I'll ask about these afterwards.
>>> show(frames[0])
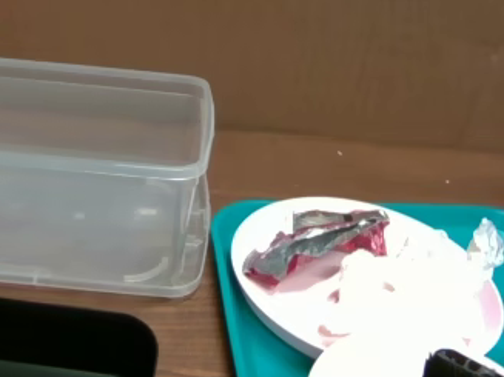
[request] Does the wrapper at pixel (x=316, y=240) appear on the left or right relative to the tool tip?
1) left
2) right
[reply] 2
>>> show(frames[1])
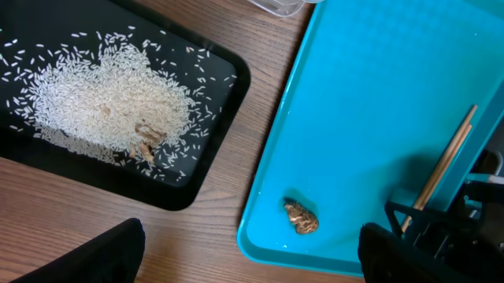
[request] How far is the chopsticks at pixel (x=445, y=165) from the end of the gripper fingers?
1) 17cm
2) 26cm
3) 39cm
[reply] 3
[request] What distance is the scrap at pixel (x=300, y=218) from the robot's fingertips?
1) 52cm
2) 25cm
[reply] 2
